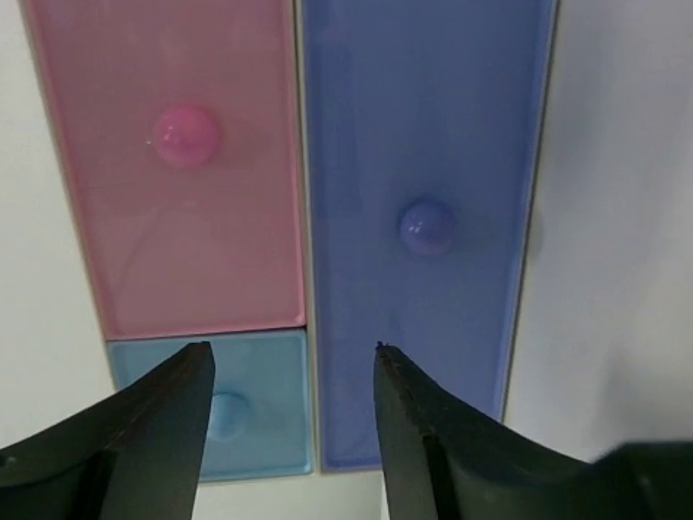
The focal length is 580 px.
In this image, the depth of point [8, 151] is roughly 0.494 m.
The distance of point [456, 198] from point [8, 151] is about 0.450 m.
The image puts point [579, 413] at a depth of 0.179 m.
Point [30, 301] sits 0.568 m from the camera.
